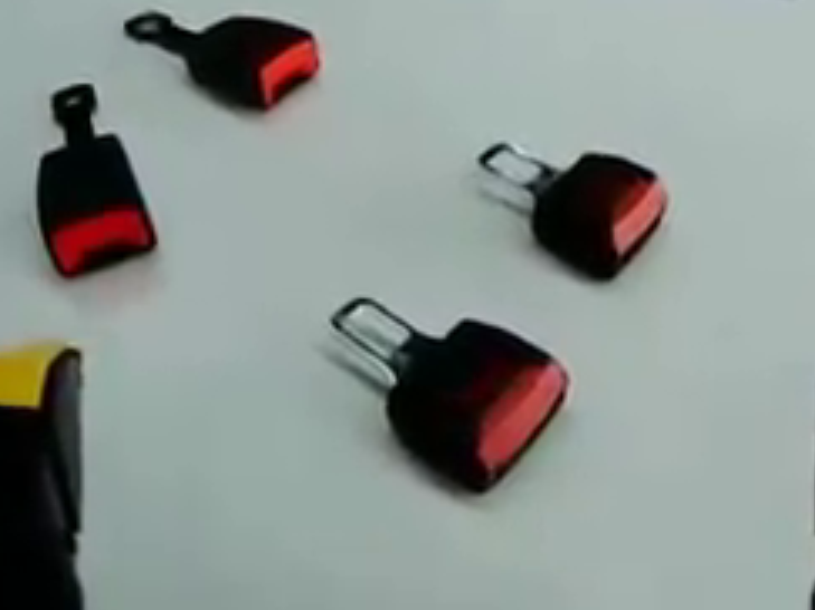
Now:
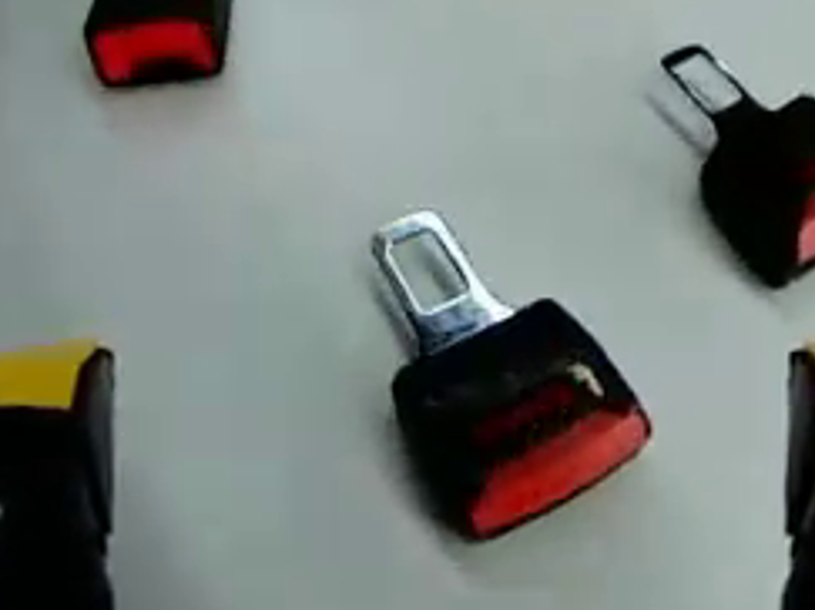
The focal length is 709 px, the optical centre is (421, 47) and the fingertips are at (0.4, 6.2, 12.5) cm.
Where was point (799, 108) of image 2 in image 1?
[585, 163]
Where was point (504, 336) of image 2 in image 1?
[450, 349]
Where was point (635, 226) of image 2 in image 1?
[494, 268]
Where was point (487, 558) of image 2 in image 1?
[490, 497]
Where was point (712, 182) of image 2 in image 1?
[541, 228]
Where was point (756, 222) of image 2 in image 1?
[582, 245]
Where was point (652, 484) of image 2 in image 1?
[577, 414]
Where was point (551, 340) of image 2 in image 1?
[484, 341]
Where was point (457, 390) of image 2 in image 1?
[433, 384]
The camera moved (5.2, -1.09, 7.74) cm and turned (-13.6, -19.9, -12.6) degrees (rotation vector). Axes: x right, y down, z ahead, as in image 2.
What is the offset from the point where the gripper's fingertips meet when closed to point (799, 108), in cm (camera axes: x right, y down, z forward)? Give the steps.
Same point in image 1: (585, 163)
Lens distortion: too large to triangulate
Estimated depth ≈ 19.5 cm
Right of the camera ≈ 11.6 cm
Down from the camera ≈ 1.9 cm
Offset = (right, down, depth) - fingertips = (11.6, 1.9, 19.5) - (0.4, 6.2, 12.5) = (11.2, -4.3, 7.0) cm
Between the fingers? no
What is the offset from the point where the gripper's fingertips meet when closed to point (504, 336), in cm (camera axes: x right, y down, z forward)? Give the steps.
Same point in image 1: (450, 349)
Lens distortion: too large to triangulate
Estimated depth ≈ 15.2 cm
Right of the camera ≈ 1.9 cm
Down from the camera ≈ 6.6 cm
Offset = (right, down, depth) - fingertips = (1.9, 6.6, 15.2) - (0.4, 6.2, 12.5) = (1.5, 0.4, 2.7) cm
Between the fingers? no
